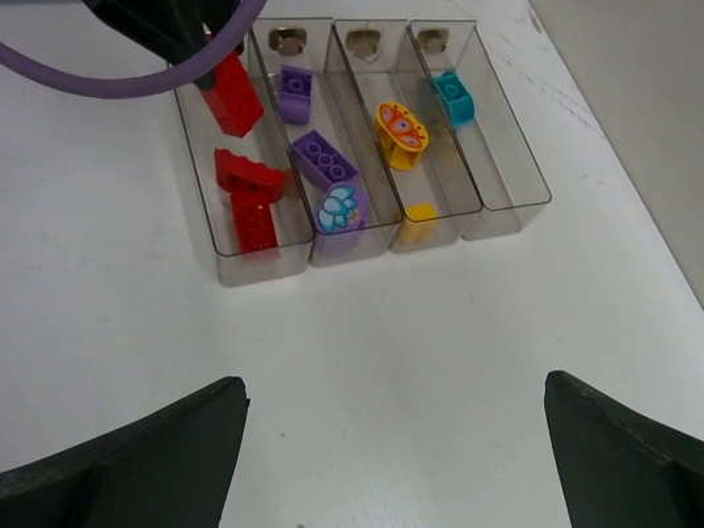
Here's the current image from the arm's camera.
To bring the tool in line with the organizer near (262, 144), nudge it left.
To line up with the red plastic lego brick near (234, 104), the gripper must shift left.
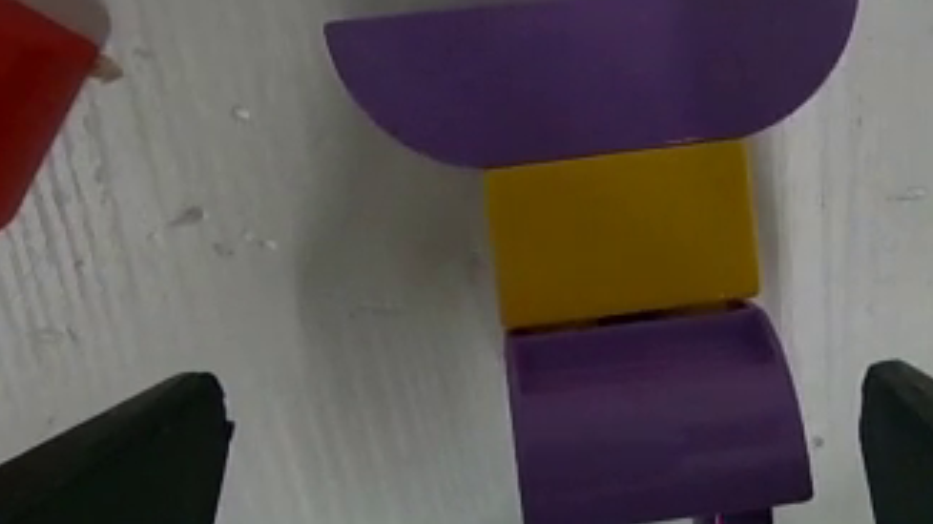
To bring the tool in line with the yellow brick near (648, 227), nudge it right.
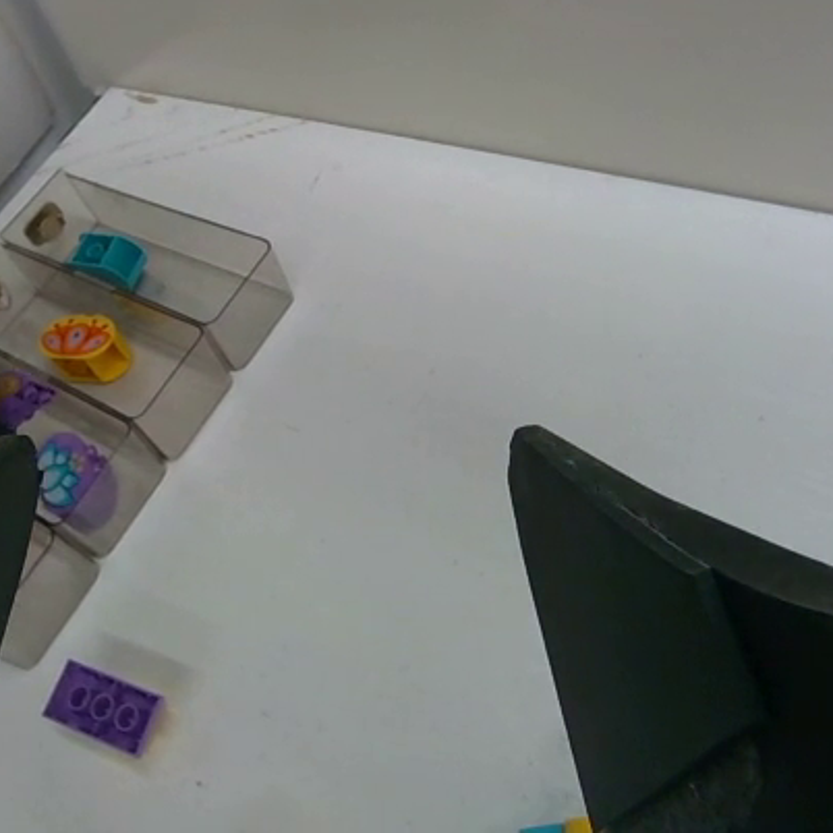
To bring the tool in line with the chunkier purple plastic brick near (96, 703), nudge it left.
